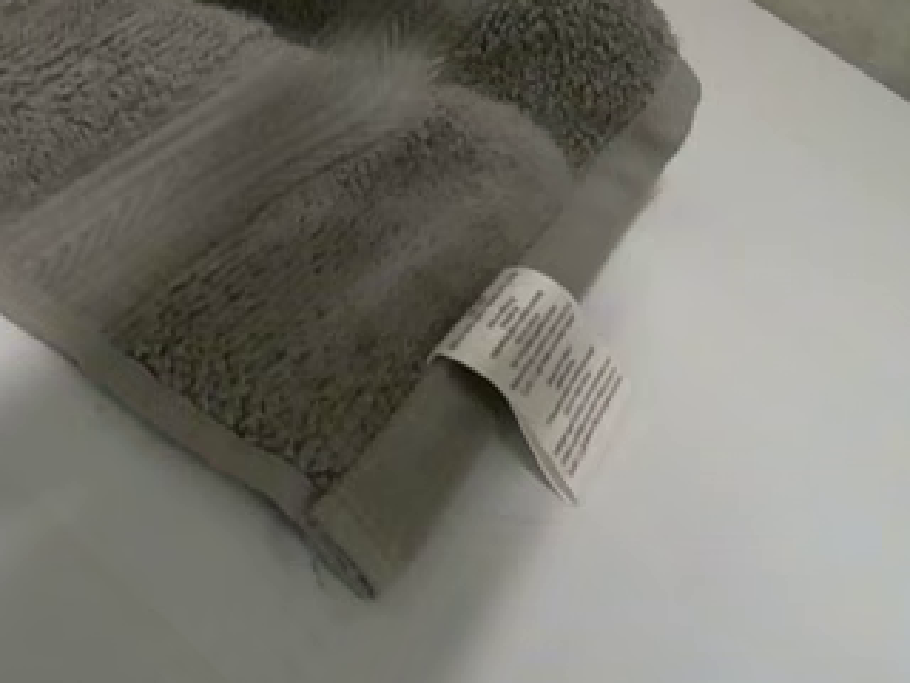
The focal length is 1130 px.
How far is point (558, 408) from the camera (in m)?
0.235
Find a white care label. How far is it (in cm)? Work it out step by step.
Pixel: (541, 377)
Endpoints: (481, 300), (605, 442)
Apparent span = √((605 - 481)² + (442 - 300)²) = 189 px
Real span ≈ 4.0 cm
Depth = focal length × real span / apparent span = 1130 × 4.0 / 189 = 23.9 cm
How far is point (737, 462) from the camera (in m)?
0.256
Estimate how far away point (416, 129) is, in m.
0.269
